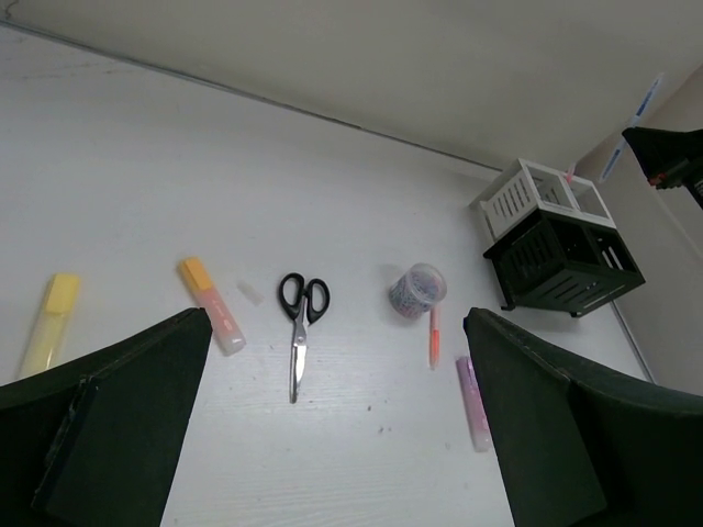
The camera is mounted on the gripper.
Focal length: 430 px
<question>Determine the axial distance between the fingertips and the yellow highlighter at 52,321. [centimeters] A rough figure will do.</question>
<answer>Looks like 13 cm.</answer>
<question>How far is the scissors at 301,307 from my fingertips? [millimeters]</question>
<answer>It's 370 mm.</answer>
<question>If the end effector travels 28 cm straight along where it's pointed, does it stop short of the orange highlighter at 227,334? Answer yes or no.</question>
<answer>No.</answer>
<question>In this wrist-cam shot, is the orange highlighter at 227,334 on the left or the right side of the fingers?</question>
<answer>Going by the photo, left.</answer>
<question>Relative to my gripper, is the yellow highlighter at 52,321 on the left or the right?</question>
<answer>I'd say left.</answer>
